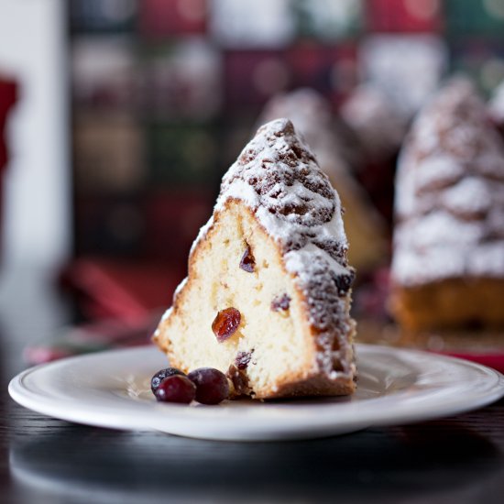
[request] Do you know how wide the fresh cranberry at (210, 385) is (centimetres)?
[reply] 1.5
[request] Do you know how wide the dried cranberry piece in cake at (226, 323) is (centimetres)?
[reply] 0.9
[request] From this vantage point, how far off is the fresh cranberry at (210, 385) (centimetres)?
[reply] 48.9
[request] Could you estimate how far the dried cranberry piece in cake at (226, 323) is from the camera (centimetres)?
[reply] 52.0
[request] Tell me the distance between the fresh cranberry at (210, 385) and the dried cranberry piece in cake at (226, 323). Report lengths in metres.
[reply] 0.038
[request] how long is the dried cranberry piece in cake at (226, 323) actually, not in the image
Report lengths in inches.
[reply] 0.5
